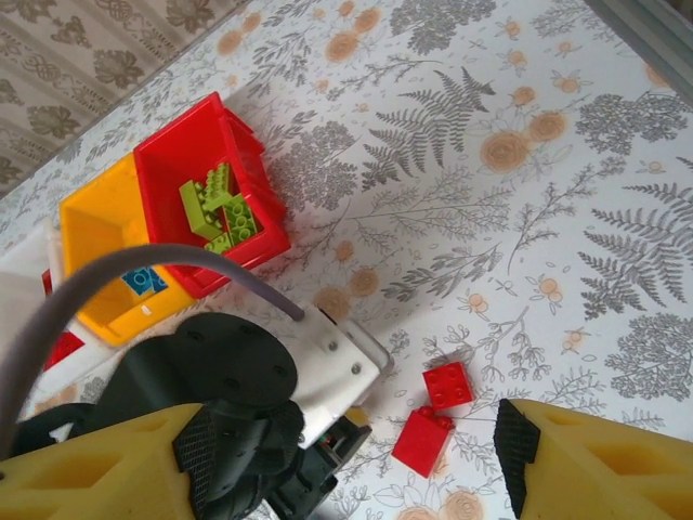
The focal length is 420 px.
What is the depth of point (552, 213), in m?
0.35
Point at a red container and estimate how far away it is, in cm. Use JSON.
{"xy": [208, 135], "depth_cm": 47.3}
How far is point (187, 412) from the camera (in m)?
0.08
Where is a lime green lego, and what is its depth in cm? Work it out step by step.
Pixel: (206, 224)
Opposite edges: (183, 184), (212, 238)
Apparent span = √((212 - 183)² + (238 - 184)²) = 61 px
Real span ≈ 7.1 cm
Distance from the camera = focal length · real span / apparent span = 420 · 7.1 / 61 = 48.9 cm
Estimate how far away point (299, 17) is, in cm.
53.2
